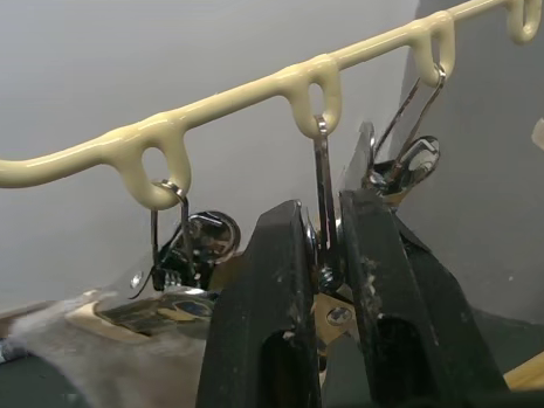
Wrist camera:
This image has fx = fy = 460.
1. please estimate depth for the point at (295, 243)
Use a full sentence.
The distance between the camera and the point at (295, 243) comes out to 9 cm.
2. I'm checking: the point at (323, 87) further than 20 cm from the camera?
nope
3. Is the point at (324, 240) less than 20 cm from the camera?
yep
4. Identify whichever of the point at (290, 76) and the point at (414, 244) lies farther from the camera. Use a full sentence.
When the point at (290, 76) and the point at (414, 244) are compared by camera distance, the farther is the point at (290, 76).
